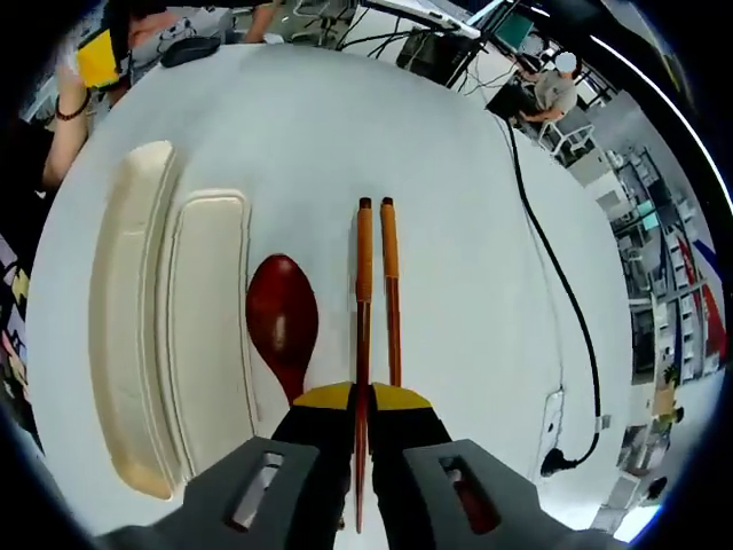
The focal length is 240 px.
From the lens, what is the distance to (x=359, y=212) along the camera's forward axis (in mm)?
158

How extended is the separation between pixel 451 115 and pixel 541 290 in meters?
0.252

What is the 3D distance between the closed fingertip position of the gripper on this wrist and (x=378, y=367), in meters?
0.015

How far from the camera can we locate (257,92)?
18.0 centimetres

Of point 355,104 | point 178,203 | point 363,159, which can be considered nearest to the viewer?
point 178,203

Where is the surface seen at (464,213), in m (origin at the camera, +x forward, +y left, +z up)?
(0.203, -0.093, 0.055)

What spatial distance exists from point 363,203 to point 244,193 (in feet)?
0.279

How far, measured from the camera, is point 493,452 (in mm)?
142

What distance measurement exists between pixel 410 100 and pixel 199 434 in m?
0.383

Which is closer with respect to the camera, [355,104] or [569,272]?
[355,104]

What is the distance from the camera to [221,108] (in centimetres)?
16.3

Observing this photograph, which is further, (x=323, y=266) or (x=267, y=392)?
(x=323, y=266)

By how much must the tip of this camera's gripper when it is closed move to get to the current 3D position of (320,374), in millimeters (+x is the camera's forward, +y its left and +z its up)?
(3, 37, -3)

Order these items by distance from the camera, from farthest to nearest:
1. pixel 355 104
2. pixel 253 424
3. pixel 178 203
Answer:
pixel 355 104 > pixel 178 203 > pixel 253 424

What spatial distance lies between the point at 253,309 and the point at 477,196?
22.3 cm

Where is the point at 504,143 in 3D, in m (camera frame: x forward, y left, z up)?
(0.289, -0.219, 0.203)

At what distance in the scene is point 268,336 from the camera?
0.384 ft

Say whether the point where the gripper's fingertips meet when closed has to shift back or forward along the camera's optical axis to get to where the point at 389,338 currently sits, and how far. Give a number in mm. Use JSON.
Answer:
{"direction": "forward", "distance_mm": 21}

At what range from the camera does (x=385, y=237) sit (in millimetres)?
166

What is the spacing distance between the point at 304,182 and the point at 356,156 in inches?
2.12

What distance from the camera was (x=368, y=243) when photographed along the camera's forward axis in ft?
0.493

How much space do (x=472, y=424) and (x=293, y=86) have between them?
1.183ft

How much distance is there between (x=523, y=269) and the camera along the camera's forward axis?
0.687 feet

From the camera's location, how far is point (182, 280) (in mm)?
120

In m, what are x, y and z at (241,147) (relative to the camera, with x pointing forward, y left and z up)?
(0.157, 0.099, 0.103)

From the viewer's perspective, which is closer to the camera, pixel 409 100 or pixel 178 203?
pixel 178 203

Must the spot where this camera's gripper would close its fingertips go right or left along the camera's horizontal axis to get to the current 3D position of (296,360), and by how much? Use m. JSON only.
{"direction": "left", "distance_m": 0.047}
